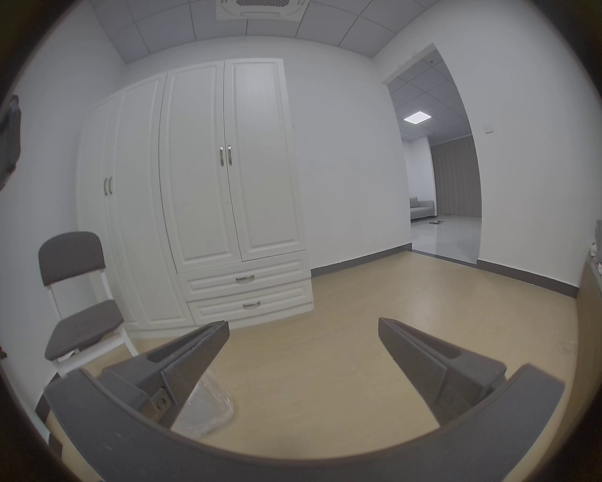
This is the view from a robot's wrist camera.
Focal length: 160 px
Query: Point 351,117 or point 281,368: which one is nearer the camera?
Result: Point 281,368
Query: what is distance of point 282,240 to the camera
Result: 95 cm
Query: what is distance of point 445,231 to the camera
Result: 281 cm
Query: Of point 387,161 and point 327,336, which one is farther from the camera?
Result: Point 387,161
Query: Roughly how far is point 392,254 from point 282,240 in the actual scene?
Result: 168 cm
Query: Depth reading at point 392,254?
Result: 198 cm
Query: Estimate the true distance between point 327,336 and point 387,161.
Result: 198 cm
